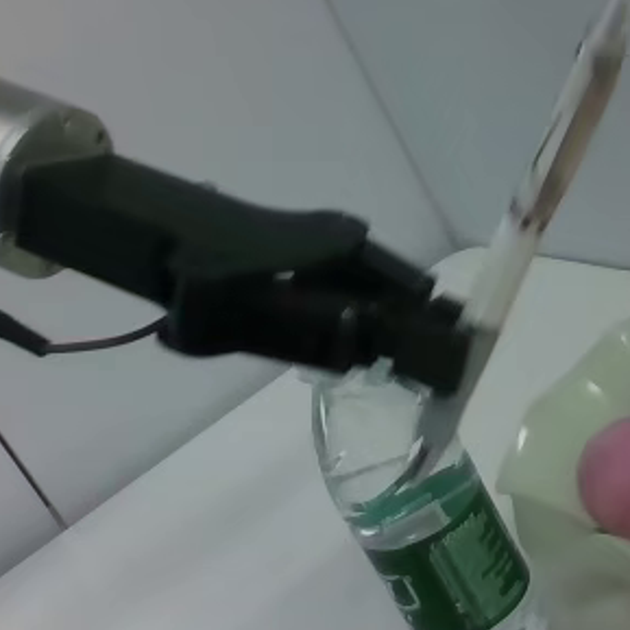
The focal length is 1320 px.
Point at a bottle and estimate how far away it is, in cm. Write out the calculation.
Pixel: (441, 550)
Opposite edges: (365, 551), (480, 483)
Apparent span = √((480 − 365)² + (551 − 483)²) = 134 px
Real span ≈ 5.6 cm
Distance = focal length × real span / apparent span = 1320 × 5.6 / 134 = 55.2 cm
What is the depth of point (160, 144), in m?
0.94
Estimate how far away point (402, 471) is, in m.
0.53
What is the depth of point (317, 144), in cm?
99.6
